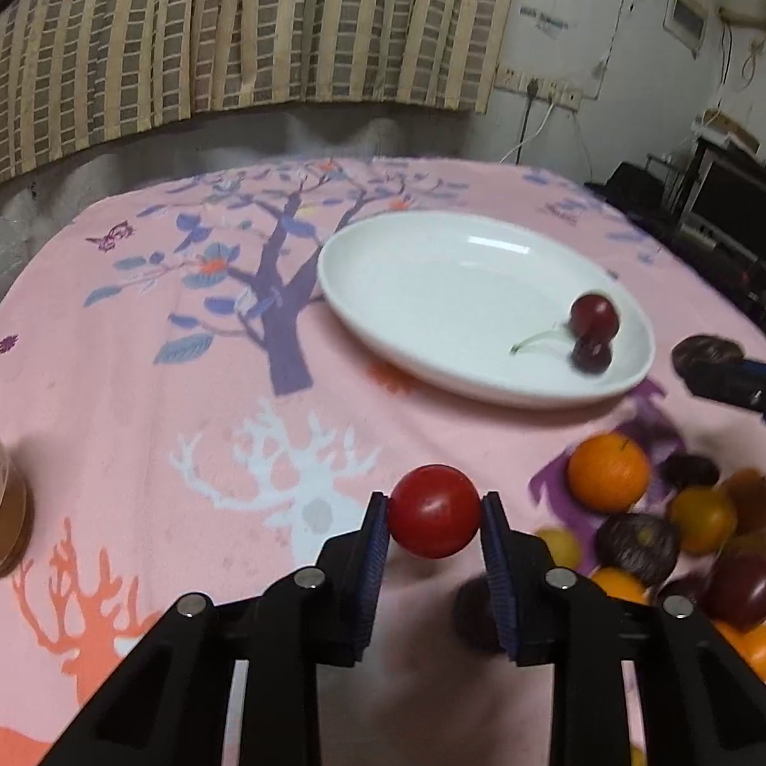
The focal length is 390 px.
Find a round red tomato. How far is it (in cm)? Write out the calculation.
Pixel: (434, 511)
Edges: (434, 464), (434, 559)
Span in the image = 559 - 464 = 95 px
Physical span ≈ 2.9 cm
Distance from the camera = focal length × physical span / span in the image = 390 × 2.9 / 95 = 11.9 cm
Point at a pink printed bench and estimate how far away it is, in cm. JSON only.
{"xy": [139, 435], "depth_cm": 16.9}
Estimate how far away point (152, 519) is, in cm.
14.3
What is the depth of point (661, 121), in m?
1.041
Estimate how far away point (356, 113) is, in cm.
82.3
